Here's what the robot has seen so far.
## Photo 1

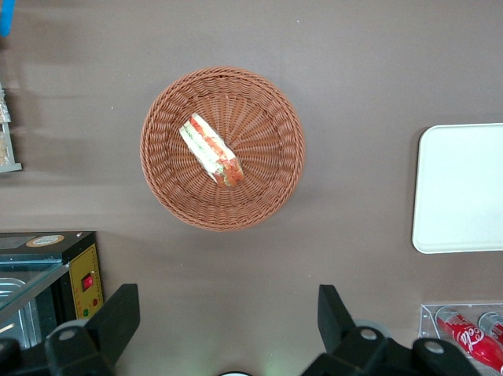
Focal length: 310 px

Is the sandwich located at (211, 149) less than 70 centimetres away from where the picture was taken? yes
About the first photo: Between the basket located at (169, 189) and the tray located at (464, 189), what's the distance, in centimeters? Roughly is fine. approx. 59 centimetres
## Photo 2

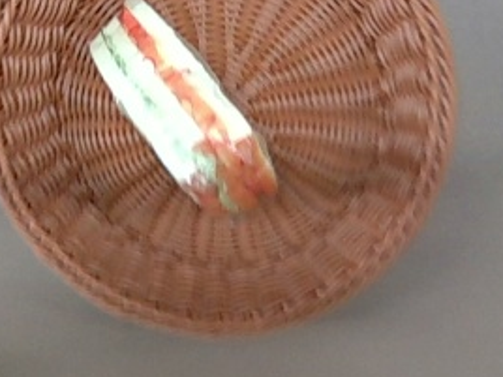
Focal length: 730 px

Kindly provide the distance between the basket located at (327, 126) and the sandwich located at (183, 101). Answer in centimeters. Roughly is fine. approx. 12 centimetres
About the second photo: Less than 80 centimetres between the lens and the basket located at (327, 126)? yes
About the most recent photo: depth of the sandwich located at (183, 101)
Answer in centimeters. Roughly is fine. approx. 41 centimetres
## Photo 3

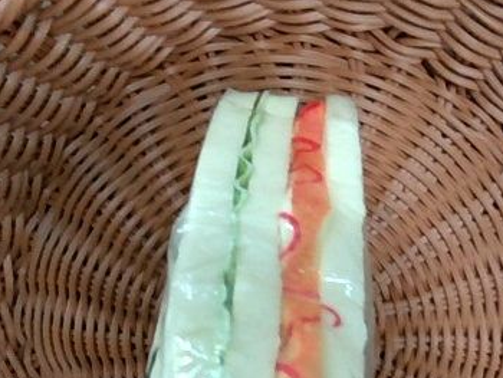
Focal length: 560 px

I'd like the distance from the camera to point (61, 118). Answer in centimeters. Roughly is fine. approx. 21 centimetres
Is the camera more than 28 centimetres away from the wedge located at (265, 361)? no
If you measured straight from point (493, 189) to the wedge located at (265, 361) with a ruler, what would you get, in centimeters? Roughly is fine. approx. 12 centimetres
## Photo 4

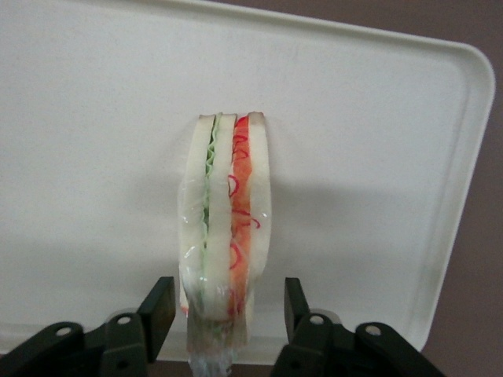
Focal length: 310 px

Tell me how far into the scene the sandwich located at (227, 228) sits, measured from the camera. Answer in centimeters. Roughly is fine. approx. 15 centimetres
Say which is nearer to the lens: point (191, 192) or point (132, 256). point (191, 192)
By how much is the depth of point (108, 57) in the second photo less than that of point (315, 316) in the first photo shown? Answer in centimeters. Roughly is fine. 22 centimetres
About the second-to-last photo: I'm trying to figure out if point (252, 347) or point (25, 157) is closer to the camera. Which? point (252, 347)
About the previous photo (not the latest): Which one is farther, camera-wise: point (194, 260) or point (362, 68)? point (362, 68)
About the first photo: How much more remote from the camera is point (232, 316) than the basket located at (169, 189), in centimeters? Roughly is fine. approx. 10 centimetres
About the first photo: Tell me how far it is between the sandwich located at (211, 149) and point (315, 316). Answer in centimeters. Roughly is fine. approx. 44 centimetres
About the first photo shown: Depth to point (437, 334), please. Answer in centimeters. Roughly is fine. approx. 67 centimetres
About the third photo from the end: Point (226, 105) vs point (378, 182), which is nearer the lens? point (226, 105)
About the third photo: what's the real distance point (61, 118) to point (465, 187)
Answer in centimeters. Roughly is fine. approx. 15 centimetres
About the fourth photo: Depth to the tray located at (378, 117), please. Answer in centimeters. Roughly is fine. approx. 22 centimetres
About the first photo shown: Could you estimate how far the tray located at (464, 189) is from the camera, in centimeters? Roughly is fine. approx. 62 centimetres
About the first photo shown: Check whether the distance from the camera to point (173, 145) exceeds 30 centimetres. yes
